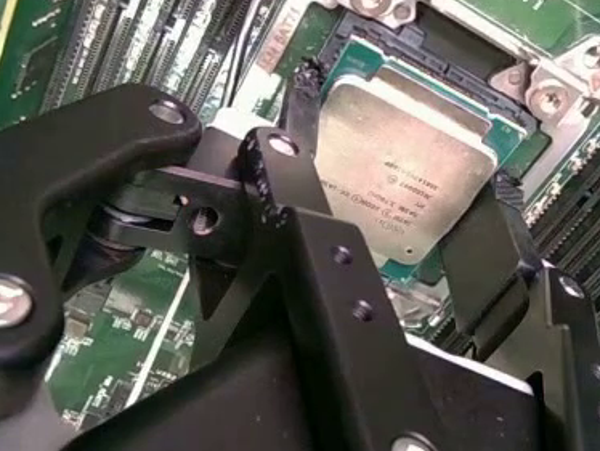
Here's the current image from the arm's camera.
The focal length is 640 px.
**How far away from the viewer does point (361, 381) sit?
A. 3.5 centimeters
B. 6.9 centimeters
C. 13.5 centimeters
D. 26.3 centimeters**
B.

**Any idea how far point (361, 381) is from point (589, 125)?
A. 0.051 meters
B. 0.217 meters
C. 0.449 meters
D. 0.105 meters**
D.

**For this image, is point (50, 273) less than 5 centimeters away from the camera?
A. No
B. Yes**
A.

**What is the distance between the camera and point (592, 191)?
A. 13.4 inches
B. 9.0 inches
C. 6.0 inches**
C.

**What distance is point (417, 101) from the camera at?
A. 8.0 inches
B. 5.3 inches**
B.

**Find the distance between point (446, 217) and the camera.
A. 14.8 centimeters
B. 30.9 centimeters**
A.

